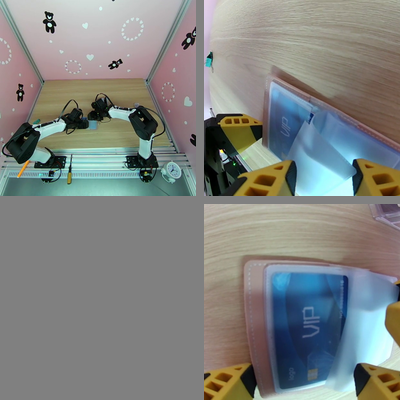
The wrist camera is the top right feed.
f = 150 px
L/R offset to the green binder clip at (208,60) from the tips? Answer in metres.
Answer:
That's 0.334 m to the left.
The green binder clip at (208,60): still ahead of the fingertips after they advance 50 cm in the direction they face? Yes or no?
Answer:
no
